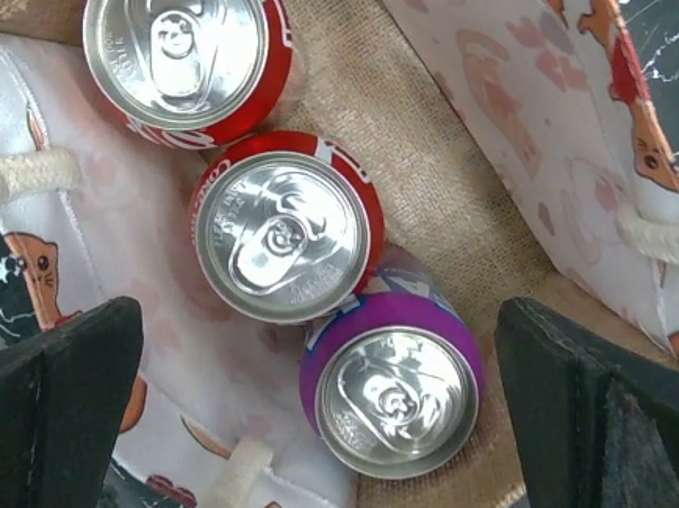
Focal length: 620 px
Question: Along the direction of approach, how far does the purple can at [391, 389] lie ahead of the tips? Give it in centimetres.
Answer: 0.6 centimetres

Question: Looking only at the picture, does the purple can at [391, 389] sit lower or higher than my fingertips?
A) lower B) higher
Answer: A) lower

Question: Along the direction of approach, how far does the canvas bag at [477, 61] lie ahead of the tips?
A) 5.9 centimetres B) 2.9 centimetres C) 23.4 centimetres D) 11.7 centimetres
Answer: D) 11.7 centimetres

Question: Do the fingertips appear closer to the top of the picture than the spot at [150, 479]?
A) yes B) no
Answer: A) yes

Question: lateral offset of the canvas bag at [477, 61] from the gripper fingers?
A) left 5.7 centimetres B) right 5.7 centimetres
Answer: B) right 5.7 centimetres

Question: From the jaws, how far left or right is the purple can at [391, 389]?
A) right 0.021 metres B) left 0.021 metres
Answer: A) right 0.021 metres

